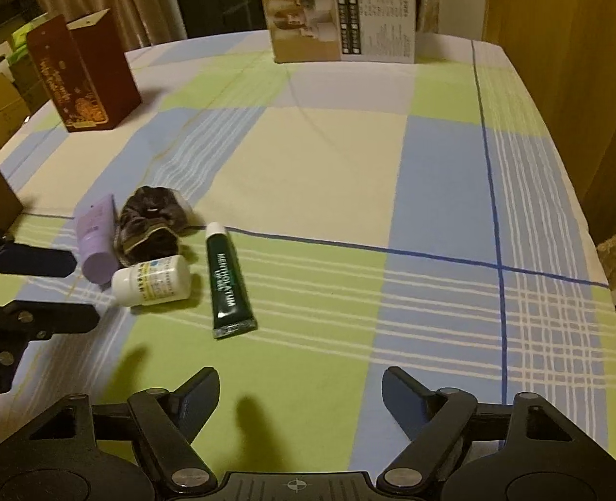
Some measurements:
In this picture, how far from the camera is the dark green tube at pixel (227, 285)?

The dark green tube at pixel (227, 285) sits about 216 millimeters away.

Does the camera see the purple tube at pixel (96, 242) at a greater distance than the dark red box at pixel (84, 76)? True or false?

false

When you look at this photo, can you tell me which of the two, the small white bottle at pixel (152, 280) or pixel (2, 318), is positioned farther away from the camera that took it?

The small white bottle at pixel (152, 280), by depth.

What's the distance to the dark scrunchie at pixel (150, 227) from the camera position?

I'd estimate 222 millimeters.

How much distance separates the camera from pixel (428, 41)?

Roughly 471 millimeters.

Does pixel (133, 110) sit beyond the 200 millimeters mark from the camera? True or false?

true

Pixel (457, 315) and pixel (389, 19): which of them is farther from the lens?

It's pixel (389, 19).

